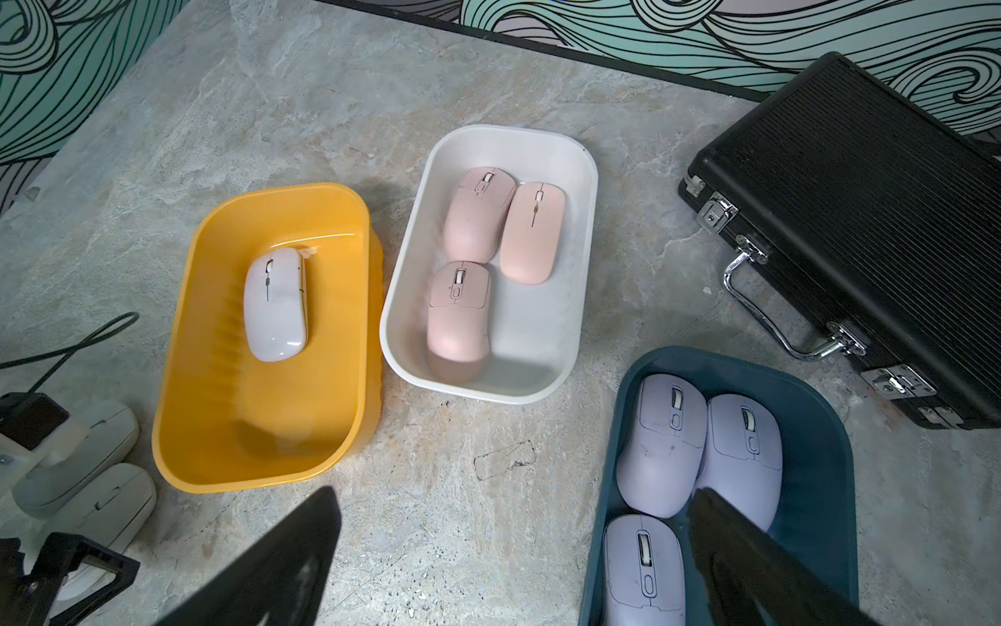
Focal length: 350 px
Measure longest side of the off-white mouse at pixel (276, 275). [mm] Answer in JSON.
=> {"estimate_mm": 111}
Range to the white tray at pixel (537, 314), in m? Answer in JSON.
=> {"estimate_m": 0.36}
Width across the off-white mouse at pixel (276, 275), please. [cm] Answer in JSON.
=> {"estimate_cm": 6}
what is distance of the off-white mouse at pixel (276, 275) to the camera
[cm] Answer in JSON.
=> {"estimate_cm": 36}
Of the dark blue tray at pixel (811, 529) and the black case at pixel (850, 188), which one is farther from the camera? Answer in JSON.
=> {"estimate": "black case"}
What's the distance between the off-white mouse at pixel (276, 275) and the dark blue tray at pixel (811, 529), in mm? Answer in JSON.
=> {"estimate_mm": 511}
